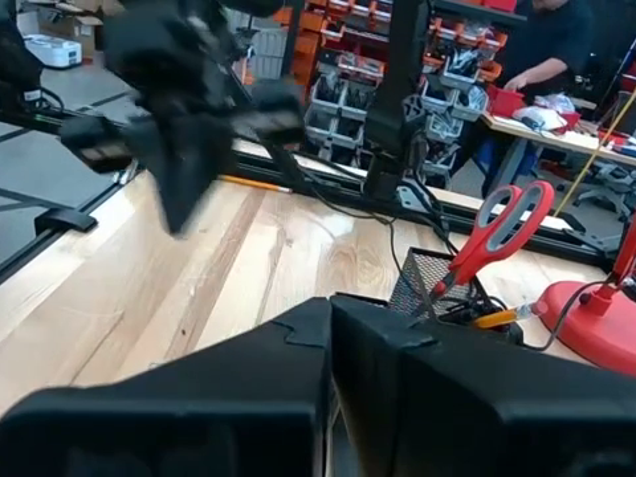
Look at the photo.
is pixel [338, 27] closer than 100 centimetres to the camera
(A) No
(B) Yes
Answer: A
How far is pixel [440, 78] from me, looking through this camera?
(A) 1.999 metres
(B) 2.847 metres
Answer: A
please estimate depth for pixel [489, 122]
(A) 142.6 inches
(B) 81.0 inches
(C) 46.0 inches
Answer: B
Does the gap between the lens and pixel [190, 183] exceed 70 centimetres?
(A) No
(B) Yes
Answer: A
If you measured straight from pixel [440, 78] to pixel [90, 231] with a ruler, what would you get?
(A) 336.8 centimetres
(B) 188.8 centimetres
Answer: B
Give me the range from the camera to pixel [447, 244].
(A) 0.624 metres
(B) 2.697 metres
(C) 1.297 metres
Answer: A
